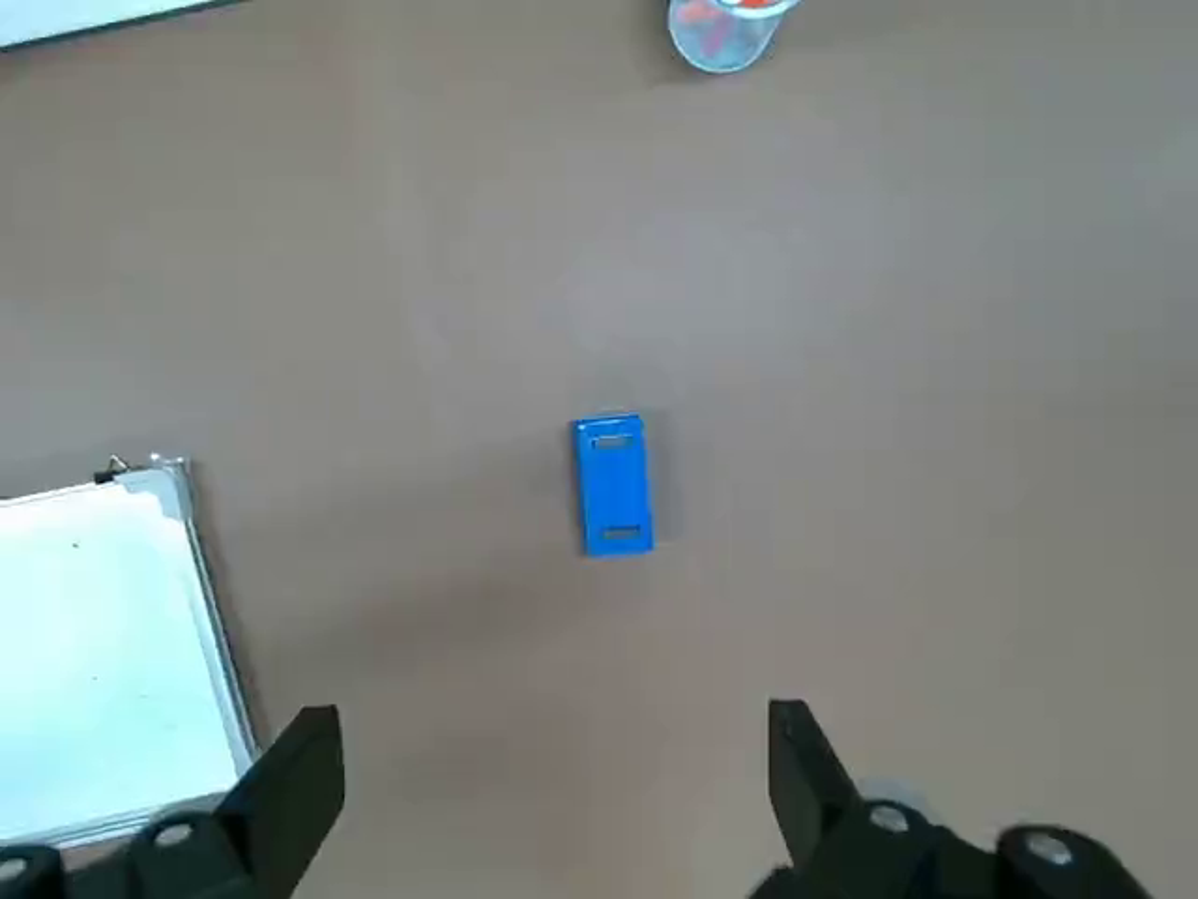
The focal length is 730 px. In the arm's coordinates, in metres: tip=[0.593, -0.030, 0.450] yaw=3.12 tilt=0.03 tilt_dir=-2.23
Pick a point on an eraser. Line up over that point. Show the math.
Eraser: pixel (613, 487)
Going straight down, the gripper lands at: (582, 477)
Error right in the image: about 0.023 m
Error up in the image: about -0.008 m
Image right, in the arm's axes = (cos(yaw), sin(yaw)) = (cos(3.12), sin(3.12)) = (-1.000, 0.022)
Image up, in the arm's axes = (-sin(yaw), cos(yaw)) = (-0.022, -1.000)
Move = error right * image right + error up * image up = 0.023 * (-1.000, 0.022) + (-0.008) * (-0.022, -1.000) = (-0.023, 0.009) m
Goal = tip + move = (0.593, -0.030) + (-0.023, 0.009) = (0.570, -0.021) m
Distance to move = sqrt((-0.023)^2 + 0.009^2) = 0.025 m
Lined up already (within 0.02 m)? 0.025 >= 0.02, so no
